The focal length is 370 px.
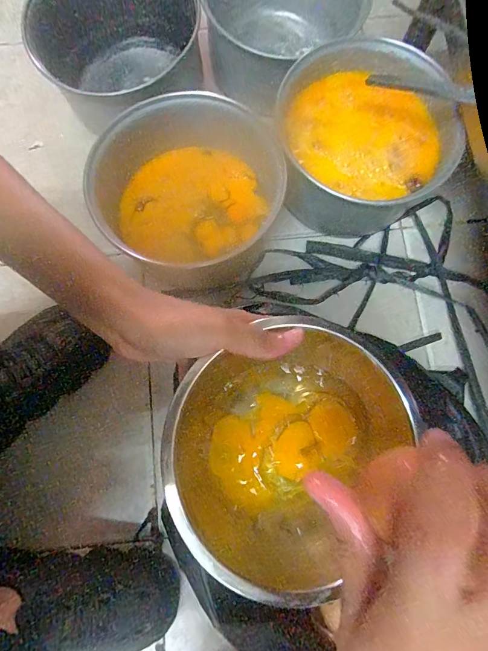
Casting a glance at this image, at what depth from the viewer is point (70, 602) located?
418 millimetres

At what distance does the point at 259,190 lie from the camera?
0.535 m

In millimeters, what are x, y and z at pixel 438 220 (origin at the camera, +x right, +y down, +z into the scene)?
(300, -162, 566)

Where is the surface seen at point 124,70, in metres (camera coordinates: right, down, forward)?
(-0.208, -0.444, 0.640)

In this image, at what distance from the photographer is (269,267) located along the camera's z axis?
1.775 ft

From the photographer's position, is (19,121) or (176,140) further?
(19,121)

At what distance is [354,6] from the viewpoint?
0.624 metres

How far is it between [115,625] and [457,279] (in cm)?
62.5

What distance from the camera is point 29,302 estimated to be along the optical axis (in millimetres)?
544

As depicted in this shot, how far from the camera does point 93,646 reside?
1.305 feet

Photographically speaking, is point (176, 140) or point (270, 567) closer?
point (270, 567)

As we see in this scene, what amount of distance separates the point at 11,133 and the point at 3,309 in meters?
0.292

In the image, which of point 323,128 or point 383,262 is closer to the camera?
point 323,128

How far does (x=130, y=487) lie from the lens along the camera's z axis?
49.2cm

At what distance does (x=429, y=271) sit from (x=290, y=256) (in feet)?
0.682

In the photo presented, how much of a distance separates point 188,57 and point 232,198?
338 mm

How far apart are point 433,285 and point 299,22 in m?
0.506

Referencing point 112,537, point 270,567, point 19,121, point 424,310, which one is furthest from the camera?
point 19,121

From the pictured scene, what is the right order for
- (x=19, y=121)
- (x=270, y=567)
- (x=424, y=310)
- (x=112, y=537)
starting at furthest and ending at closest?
1. (x=19, y=121)
2. (x=424, y=310)
3. (x=112, y=537)
4. (x=270, y=567)

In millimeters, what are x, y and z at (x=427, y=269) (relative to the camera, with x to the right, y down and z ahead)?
(273, -84, 548)

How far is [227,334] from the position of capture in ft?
0.769

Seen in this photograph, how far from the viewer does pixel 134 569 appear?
1.490 feet

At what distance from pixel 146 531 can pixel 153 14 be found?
75.5 cm
